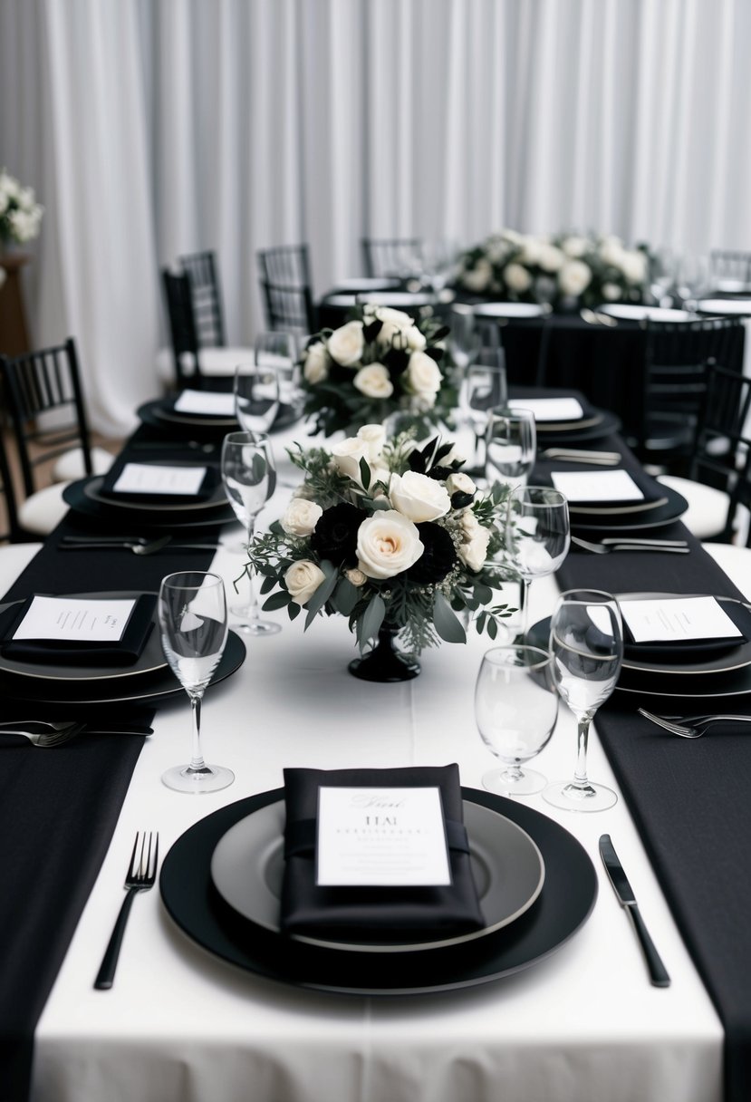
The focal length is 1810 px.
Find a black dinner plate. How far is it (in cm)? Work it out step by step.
Position in the image: (381, 967)
Edges: (169, 913), (586, 917)
Apparent span = √((586 − 169)² + (917 − 913)²) = 417 px
Actual span ≈ 31.7 cm
Distance = focal length × actual span ÷ apparent span = 1810 × 31.7 ÷ 417 = 137.6 cm
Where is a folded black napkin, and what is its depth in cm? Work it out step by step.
Position in the image: (373, 899)
Edges: (285, 837), (476, 899)
Apparent span = √((476 − 285)² + (899 − 837)²) = 201 px
Actual span ≈ 15.3 cm
Distance = focal length × actual span ÷ apparent span = 1810 × 15.3 ÷ 201 = 137.8 cm
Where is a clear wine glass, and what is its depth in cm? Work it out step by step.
Position in the image: (194, 662)
Edges: (189, 571), (198, 791)
Apparent span = √((198 − 189)² + (791 − 571)²) = 220 px
Actual span ≈ 19.4 cm
Distance = focal length × actual span ÷ apparent span = 1810 × 19.4 ÷ 220 = 159.6 cm
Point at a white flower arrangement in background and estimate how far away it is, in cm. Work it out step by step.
Position in the image: (556, 269)
Edges: (459, 266), (649, 271)
Apparent span = √((649 − 459)² + (271 − 266)²) = 190 px
Actual span ≈ 49.0 cm
Distance = focal length × actual span ÷ apparent span = 1810 × 49.0 ÷ 190 = 466.8 cm
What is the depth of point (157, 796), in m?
1.616
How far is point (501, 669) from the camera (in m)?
1.499
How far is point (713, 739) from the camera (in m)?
1.716
